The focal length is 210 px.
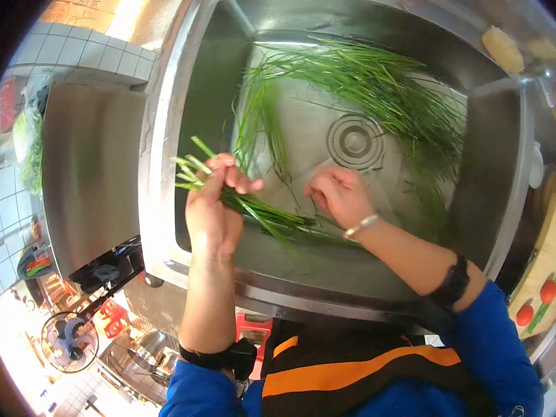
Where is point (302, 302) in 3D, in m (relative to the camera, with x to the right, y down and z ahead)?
(0.034, 0.134, 0.281)

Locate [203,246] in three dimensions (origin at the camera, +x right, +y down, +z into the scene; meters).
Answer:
(-0.078, 0.038, 0.209)

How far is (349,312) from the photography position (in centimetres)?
27.5

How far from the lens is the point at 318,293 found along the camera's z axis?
27.7 cm

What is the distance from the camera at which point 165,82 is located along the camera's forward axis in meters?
0.239

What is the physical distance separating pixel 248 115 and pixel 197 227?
0.841ft

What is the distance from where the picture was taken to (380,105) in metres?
0.317

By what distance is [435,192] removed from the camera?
332 millimetres

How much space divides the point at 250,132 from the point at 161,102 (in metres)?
0.178

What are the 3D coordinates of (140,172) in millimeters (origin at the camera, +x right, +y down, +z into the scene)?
(-215, -58, 279)

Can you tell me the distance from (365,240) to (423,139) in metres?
0.250

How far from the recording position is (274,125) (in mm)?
374

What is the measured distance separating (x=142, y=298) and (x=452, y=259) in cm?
209.1

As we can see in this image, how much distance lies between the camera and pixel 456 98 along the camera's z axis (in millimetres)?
276

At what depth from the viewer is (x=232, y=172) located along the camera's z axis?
0.770 ft

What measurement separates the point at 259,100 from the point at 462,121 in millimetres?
413

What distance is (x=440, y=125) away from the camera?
298 millimetres
